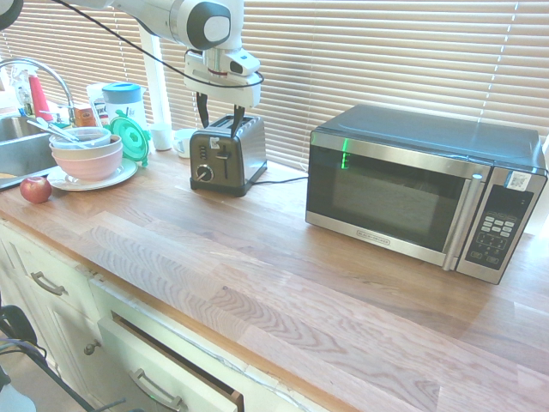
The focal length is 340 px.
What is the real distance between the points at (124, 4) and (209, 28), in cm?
15.2
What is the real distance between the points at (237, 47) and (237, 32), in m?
0.030
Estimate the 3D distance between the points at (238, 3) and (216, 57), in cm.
11.3
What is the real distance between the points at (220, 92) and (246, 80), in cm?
8.8
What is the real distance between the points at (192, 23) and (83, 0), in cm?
20.0
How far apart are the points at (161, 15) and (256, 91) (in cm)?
23.9
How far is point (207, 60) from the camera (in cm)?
75.0
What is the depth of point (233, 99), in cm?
80.2
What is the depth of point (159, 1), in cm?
63.6
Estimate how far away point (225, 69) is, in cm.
76.3
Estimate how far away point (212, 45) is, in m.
0.668
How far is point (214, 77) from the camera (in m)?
0.796
